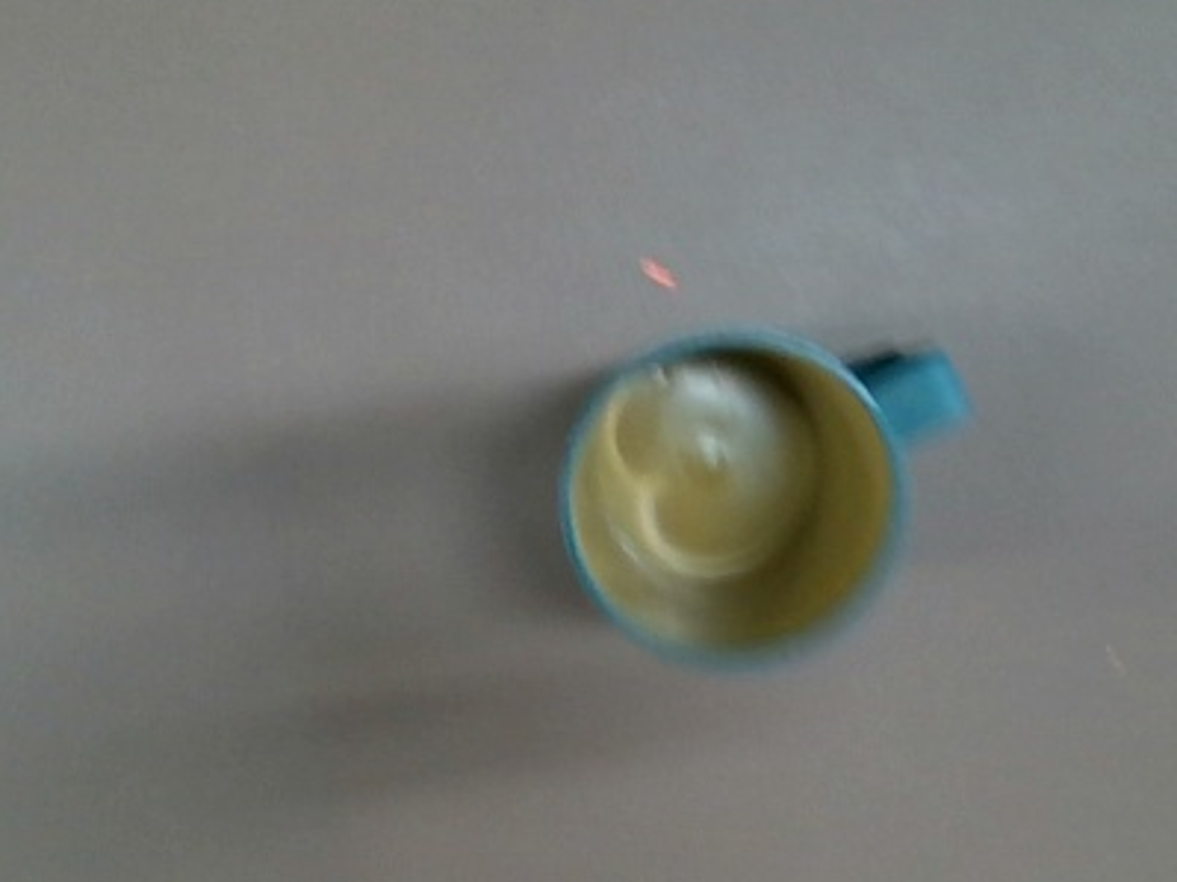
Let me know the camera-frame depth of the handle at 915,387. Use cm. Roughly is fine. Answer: About 34 centimeters.
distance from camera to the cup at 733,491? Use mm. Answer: About 363 millimeters.
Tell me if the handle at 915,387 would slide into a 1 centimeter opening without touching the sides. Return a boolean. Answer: False
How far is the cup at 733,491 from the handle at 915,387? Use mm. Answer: About 64 millimeters.
